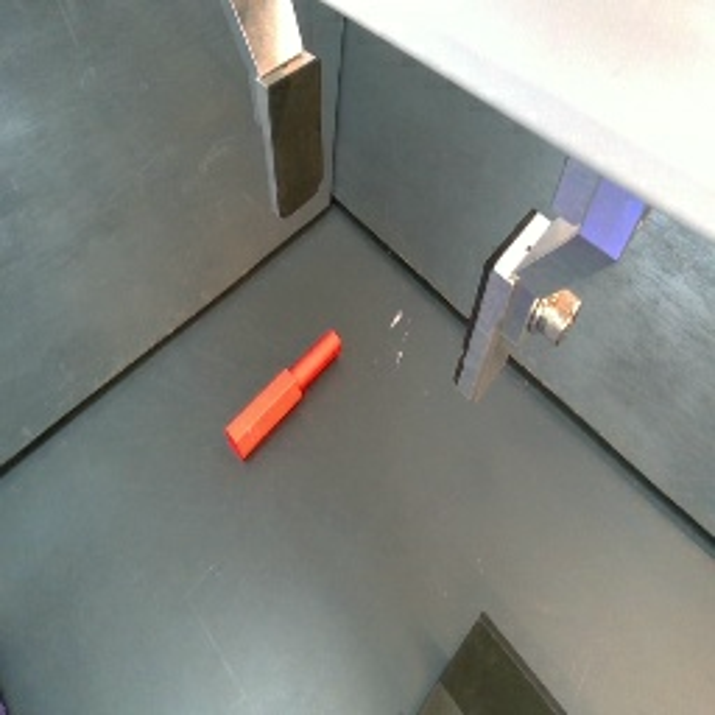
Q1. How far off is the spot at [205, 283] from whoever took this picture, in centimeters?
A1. About 36.7 cm.

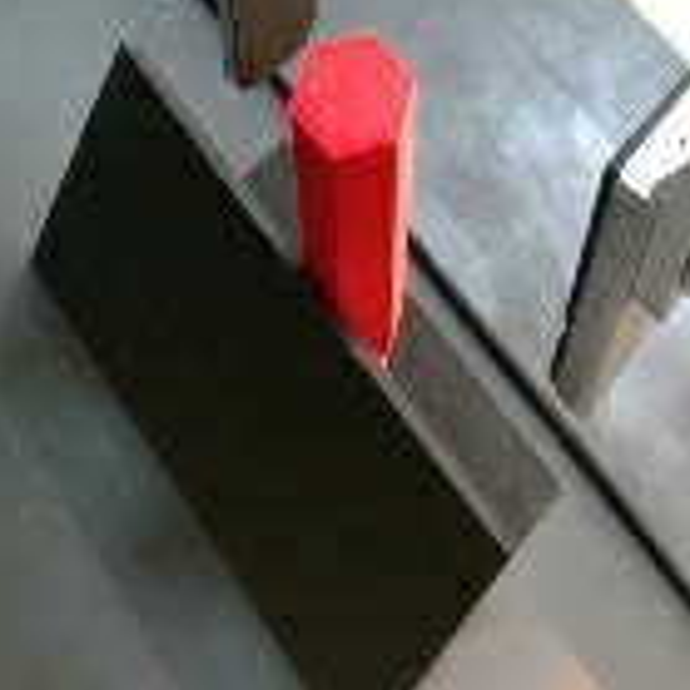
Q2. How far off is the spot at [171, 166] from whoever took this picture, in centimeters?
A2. About 17.1 cm.

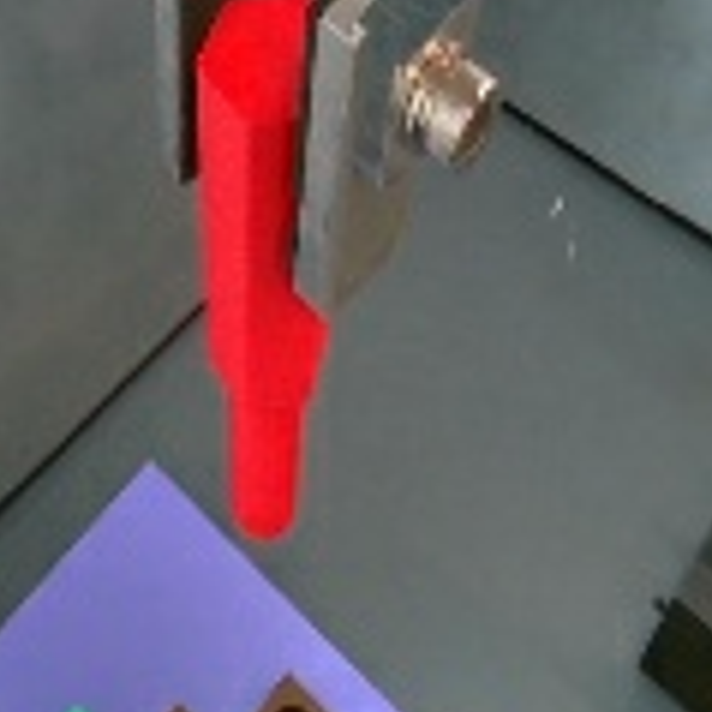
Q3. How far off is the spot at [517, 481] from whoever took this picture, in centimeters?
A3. About 51.5 cm.

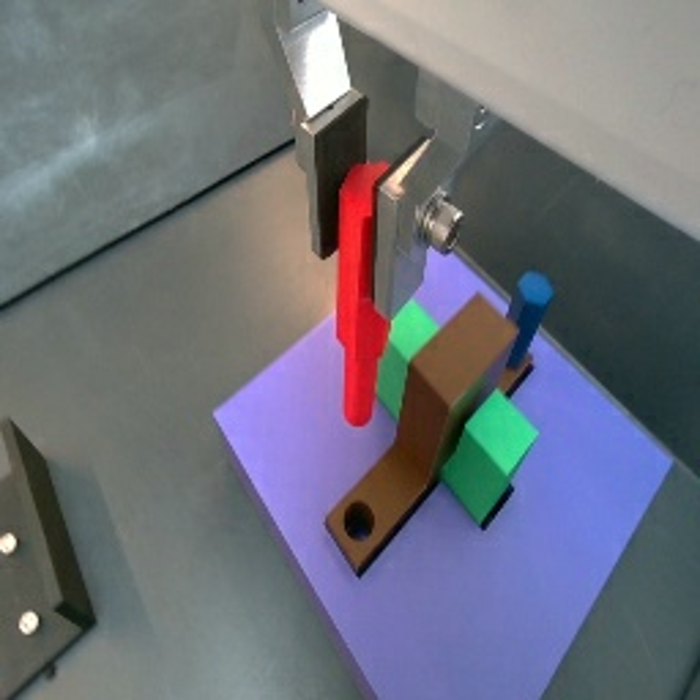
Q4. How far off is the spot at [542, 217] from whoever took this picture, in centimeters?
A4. About 39.2 cm.

